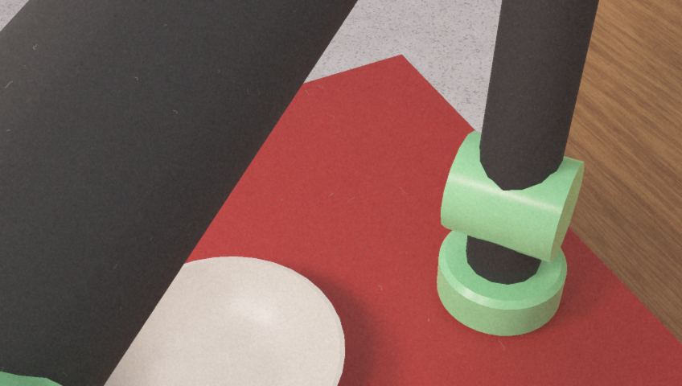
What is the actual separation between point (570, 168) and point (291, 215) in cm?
23.4

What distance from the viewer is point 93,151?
130mm

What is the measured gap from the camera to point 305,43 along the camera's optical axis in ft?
0.533

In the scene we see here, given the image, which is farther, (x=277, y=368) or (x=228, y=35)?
(x=277, y=368)

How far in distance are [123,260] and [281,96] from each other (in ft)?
0.155

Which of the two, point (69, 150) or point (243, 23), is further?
point (243, 23)

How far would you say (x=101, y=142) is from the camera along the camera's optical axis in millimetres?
131

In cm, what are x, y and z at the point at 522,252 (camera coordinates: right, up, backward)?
(11.3, -3.7, -53.1)

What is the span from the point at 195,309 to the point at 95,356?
44.8 centimetres

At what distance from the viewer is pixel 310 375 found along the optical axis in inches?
20.99

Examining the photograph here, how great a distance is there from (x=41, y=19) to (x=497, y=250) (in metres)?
0.428

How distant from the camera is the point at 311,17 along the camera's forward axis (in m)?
0.163

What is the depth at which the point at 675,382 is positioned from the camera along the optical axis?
539 millimetres

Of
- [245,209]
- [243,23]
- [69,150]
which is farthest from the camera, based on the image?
[245,209]

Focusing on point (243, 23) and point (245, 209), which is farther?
point (245, 209)

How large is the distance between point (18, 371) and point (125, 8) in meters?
0.060

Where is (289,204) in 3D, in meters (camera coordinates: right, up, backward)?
(-0.041, -0.009, -0.667)

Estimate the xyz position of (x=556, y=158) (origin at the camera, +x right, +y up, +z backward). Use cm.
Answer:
(12.6, 2.0, -49.7)

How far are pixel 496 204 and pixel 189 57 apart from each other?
38.5cm

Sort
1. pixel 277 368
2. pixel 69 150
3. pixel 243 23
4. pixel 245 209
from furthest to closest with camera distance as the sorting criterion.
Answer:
pixel 245 209, pixel 277 368, pixel 243 23, pixel 69 150

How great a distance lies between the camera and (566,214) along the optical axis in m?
0.521

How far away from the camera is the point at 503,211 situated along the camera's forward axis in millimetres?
507

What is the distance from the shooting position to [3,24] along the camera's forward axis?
2281 mm
